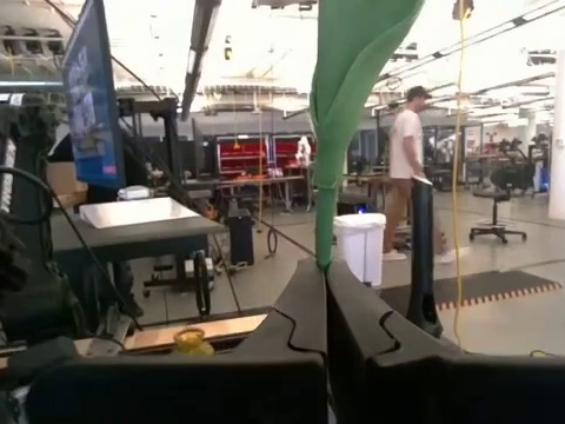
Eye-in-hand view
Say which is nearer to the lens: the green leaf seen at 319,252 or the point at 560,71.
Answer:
the green leaf seen at 319,252
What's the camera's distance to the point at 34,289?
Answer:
about 50 cm
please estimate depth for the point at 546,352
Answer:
about 212 cm
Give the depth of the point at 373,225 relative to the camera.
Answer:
about 323 cm
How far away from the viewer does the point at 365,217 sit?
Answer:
about 334 cm
